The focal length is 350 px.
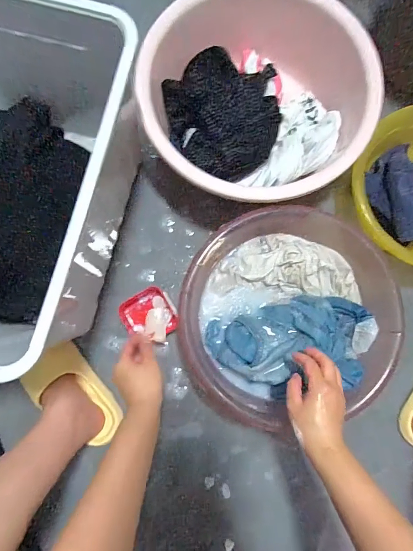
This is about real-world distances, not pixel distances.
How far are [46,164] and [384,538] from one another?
2.215ft

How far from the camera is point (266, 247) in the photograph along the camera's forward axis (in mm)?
605

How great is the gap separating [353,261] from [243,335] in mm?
249

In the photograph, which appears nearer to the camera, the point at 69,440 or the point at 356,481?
the point at 356,481

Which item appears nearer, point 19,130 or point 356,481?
point 356,481

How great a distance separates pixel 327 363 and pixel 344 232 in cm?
27.0

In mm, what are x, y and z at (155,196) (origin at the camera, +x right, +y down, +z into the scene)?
(-99, -154, 670)

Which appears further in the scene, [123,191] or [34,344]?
[123,191]

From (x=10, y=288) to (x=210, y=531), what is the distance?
53.5 cm

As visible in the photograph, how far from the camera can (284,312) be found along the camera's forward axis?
1.933ft

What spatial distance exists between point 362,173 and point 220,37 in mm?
519

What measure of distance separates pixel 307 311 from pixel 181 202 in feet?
1.024

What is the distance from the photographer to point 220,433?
2.098 ft

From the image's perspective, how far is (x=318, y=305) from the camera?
0.583 metres

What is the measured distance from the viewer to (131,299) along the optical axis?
64.8 cm

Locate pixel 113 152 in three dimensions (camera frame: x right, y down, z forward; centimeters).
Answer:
(-16.9, -22.4, 62.6)

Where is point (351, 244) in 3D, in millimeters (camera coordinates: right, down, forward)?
(266, -56, 634)

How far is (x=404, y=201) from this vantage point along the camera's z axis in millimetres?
625

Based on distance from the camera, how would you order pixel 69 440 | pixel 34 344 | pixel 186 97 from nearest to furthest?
pixel 34 344, pixel 69 440, pixel 186 97

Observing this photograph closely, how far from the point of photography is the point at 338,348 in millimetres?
550

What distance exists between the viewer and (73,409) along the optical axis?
57.9 cm

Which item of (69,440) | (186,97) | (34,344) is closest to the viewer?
(34,344)

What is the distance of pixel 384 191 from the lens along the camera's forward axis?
644 mm
